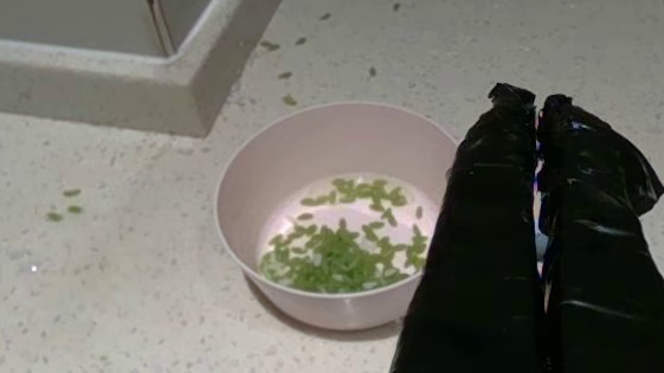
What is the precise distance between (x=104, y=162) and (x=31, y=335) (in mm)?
110

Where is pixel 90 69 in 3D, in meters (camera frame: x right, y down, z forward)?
(-0.128, -0.063, 0.448)

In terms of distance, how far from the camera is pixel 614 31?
492 millimetres

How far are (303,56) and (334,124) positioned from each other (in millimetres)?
112

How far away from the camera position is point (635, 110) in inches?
17.32

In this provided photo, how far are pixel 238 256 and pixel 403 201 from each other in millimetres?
91

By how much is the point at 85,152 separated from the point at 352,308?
0.664 ft

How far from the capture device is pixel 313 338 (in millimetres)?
362

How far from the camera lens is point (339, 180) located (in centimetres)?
41.7

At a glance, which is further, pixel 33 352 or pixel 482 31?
pixel 482 31

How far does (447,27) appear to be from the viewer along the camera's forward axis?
51.1 cm

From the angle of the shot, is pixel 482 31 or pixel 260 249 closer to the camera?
pixel 260 249

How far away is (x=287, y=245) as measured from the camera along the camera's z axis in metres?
0.40

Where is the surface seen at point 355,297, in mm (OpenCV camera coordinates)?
(11, 47, 331)

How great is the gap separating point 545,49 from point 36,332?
0.33 metres

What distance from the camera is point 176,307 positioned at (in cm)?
38.3

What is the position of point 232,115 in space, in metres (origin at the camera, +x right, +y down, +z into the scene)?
(-0.056, -0.041, 0.471)

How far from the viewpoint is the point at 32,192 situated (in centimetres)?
44.5

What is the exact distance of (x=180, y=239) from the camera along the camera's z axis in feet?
1.35

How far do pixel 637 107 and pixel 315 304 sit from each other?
23.5cm
